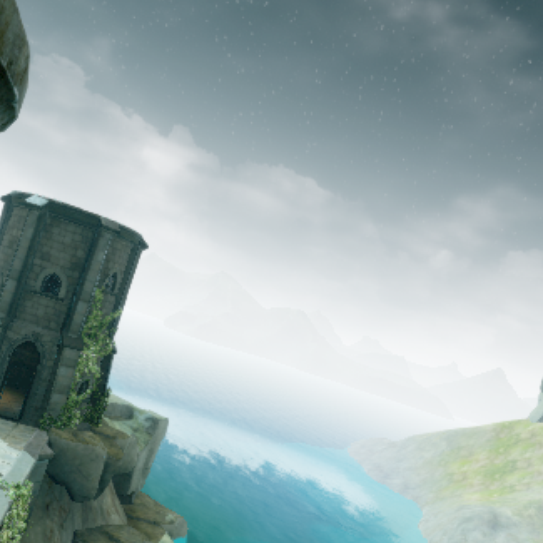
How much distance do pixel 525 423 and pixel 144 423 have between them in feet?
174

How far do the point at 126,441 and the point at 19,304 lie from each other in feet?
28.0

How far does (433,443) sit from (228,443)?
26.1 meters

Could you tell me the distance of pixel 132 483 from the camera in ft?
92.8

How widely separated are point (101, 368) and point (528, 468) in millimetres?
49585

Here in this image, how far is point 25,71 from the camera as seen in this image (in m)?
2.55

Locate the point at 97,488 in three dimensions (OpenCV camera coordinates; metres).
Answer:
(-8.03, 10.01, 23.08)

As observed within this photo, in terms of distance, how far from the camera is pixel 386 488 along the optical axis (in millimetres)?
62447

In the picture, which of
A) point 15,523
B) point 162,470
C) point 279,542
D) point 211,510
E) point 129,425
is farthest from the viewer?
point 162,470

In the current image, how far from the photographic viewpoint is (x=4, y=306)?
2194 centimetres

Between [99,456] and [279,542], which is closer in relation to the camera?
[99,456]

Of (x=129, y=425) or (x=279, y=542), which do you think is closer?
(x=129, y=425)

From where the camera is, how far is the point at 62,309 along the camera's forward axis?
22.9 m

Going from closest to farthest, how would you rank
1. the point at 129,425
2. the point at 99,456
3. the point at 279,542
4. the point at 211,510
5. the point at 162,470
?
the point at 99,456 → the point at 129,425 → the point at 279,542 → the point at 211,510 → the point at 162,470

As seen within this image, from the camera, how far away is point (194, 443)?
69.2 m

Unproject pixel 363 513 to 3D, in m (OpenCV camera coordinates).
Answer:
(9.19, 25.89, 58.26)

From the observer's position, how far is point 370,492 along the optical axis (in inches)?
2417

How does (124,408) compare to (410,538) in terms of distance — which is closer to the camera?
(124,408)

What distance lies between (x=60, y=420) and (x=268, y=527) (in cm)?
3631

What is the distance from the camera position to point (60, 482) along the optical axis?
20.9 m

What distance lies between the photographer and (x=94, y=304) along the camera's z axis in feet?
78.2

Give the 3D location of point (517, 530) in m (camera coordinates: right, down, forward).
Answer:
(18.39, 20.20, 44.52)

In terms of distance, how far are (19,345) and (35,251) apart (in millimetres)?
4263
